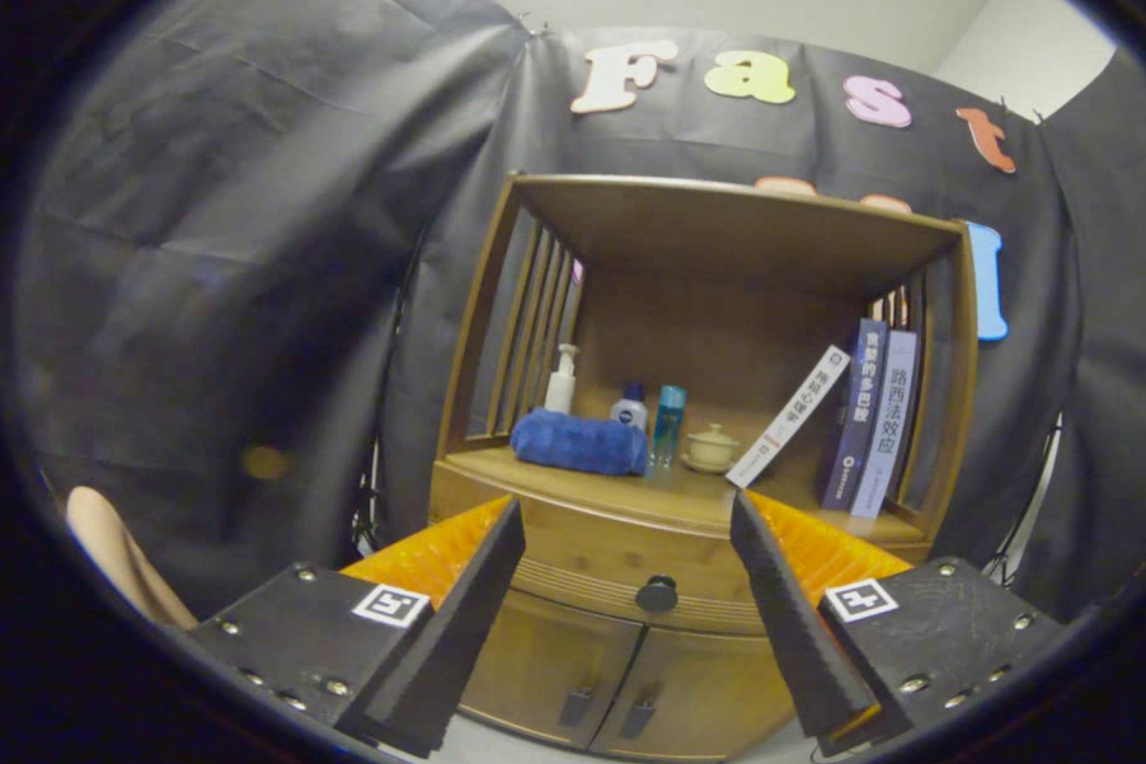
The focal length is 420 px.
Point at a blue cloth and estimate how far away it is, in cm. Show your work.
Pixel: (563, 441)
Edge pixels: (513, 431), (647, 455)
Size in the image = √((647 − 513)² + (455 − 431)²) = 136 px
Physical size ≈ 16.6 cm
Depth = focal length × physical size ÷ size in the image = 420 × 16.6 ÷ 136 = 51.3 cm
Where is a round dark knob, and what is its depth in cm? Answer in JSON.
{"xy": [658, 596], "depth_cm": 28.6}
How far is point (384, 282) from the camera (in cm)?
72.5
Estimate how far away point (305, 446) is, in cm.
56.9
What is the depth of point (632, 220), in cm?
53.2
